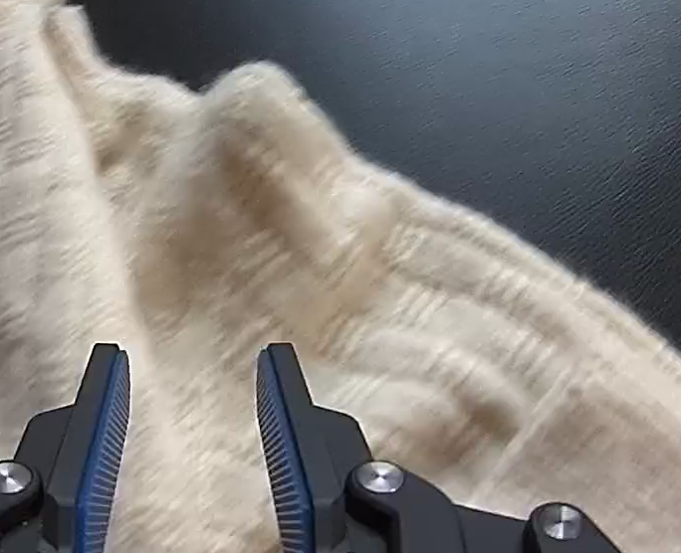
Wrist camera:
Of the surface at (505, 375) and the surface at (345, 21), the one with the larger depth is the surface at (345, 21).
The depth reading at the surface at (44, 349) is 159 mm.
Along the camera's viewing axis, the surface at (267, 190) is 171 mm out.
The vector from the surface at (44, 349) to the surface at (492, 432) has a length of 125 mm.
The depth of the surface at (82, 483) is 79 mm.
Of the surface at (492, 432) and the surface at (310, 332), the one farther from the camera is the surface at (310, 332).
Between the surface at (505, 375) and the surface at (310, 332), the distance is 58 mm.
